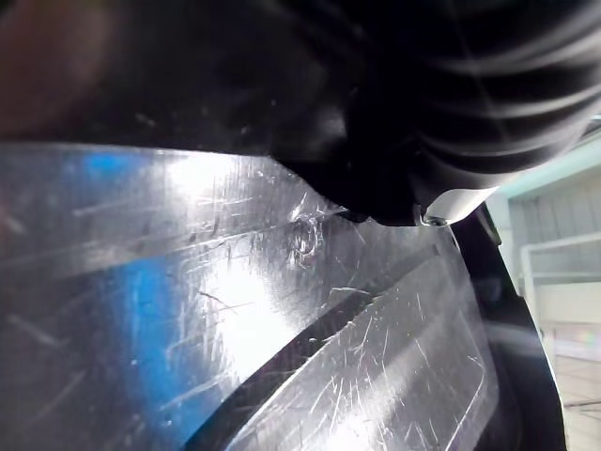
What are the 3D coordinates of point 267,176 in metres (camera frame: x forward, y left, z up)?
(0.079, 0.011, 0.016)

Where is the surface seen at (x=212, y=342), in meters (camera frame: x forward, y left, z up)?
(0.064, 0.021, -0.024)

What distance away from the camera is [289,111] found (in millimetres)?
71

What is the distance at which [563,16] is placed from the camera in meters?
0.038

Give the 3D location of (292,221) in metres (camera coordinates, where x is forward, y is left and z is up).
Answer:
(0.084, 0.004, 0.004)

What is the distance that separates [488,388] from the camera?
14.2cm

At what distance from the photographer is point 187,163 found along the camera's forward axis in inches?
2.61

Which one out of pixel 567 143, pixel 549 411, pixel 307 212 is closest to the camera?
pixel 567 143

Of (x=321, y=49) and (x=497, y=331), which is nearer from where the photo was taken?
(x=321, y=49)

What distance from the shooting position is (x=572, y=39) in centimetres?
3.4

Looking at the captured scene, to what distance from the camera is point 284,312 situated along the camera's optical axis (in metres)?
0.077

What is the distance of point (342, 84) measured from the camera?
67 mm

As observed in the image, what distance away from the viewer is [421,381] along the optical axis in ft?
0.353

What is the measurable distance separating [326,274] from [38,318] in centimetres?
6.6

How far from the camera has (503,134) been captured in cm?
4.7

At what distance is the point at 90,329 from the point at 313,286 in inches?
2.10

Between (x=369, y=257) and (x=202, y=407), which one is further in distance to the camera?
(x=369, y=257)

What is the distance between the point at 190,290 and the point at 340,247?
5.0 centimetres

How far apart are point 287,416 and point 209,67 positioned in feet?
0.271

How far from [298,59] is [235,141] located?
0.079ft

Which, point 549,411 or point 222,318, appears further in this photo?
point 549,411

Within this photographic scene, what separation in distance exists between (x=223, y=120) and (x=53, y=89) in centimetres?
3.1

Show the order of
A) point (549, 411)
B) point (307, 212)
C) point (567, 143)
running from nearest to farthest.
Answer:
point (567, 143)
point (307, 212)
point (549, 411)
